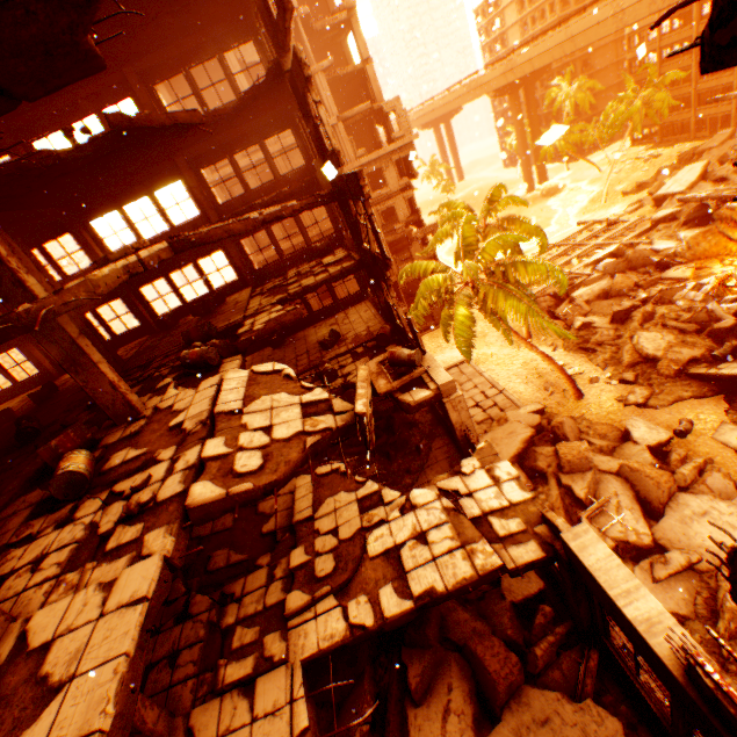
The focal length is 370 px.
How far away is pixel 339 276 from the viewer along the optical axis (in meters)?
13.4

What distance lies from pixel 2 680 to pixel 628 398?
73.7 ft

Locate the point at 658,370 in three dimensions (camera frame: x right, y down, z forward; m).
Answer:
(15.02, 0.11, 19.22)

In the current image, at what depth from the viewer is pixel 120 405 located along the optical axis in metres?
8.40

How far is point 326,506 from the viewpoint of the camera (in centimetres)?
876

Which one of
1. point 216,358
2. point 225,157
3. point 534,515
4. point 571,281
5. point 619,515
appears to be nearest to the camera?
point 534,515

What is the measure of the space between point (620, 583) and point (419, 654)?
151 inches

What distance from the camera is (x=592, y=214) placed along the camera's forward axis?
49394mm

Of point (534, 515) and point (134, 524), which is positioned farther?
point (534, 515)

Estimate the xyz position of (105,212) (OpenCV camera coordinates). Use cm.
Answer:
(-1074, -634, 1513)

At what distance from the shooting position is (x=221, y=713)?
5.67 meters

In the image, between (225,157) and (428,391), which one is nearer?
(428,391)

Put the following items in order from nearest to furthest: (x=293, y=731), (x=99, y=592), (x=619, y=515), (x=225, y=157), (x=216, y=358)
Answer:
(x=99, y=592)
(x=293, y=731)
(x=216, y=358)
(x=619, y=515)
(x=225, y=157)

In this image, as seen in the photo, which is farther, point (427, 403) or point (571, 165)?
point (571, 165)

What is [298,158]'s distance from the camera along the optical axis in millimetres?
27351

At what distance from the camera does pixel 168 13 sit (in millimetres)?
11392

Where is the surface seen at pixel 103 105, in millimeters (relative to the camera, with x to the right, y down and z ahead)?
(-9797, -9754, 13735)

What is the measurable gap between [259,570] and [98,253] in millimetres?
14582

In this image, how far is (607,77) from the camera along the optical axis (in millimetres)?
64415

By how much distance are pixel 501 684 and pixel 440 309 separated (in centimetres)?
3090

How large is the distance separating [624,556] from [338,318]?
1452 cm

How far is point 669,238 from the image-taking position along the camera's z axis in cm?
2850

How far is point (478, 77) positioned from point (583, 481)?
6862cm
